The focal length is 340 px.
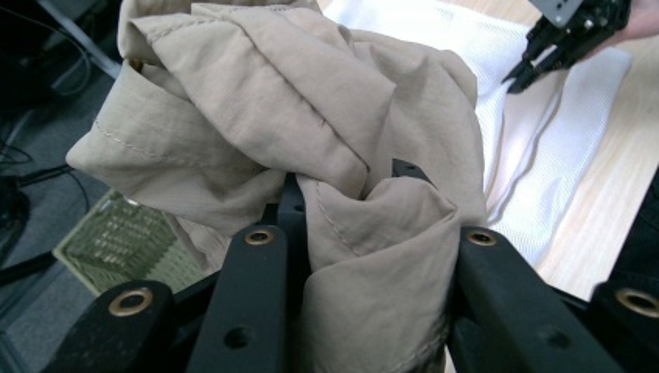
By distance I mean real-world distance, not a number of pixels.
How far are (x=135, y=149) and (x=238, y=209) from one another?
36 mm

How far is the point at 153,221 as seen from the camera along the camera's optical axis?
476 mm

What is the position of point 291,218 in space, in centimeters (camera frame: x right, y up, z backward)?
(-1.0, -0.8, -8.4)

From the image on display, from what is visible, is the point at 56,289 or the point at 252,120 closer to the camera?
the point at 252,120

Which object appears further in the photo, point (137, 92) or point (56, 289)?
point (56, 289)

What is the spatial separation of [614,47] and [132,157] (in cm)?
64.2

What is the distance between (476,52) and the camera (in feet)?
1.73

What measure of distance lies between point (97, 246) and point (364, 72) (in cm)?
46.9

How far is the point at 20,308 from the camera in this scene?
1310 millimetres

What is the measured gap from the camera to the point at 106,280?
1.345 feet

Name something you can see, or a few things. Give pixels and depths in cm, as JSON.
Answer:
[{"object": "tan garment", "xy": [311, 117], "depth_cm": 9.3}]

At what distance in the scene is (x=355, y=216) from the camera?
0.08 meters

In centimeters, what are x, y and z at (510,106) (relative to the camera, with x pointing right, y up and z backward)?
(26.0, 11.5, -48.2)

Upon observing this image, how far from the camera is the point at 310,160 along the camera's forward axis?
0.302ft

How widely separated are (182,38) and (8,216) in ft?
6.25

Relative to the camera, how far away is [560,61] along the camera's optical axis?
15.02 inches

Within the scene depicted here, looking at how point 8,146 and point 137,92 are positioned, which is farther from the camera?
point 8,146

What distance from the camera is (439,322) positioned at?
7.1cm
